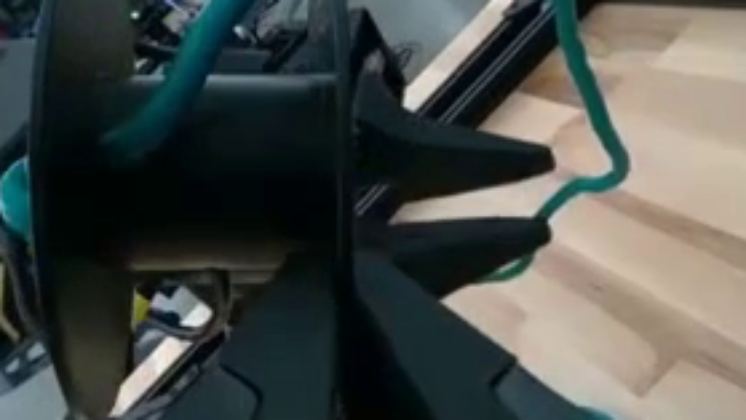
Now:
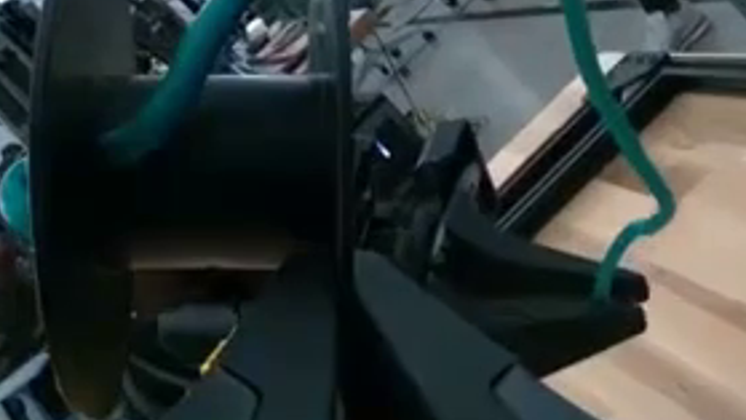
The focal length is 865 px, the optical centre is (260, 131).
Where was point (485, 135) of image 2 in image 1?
[415, 54]
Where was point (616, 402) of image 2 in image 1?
[533, 305]
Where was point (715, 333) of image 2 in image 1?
[626, 232]
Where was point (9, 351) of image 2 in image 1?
out of view
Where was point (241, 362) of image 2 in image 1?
on the gripper
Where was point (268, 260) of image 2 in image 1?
on the gripper
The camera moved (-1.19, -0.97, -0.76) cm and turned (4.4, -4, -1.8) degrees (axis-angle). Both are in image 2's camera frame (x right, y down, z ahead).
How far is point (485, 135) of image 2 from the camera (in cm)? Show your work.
In image 1: (415, 54)
Lens distortion: small
Without the rotation = (415, 54) rotated by (-4.4, 4, 1.8) degrees = (479, 126)
Shift in y = 126 - 135 = -9 px, too small to triangulate
Depth: about 316.5 cm
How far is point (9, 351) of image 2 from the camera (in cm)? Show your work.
In image 1: out of view, so can't triangulate
Depth: about 252.7 cm
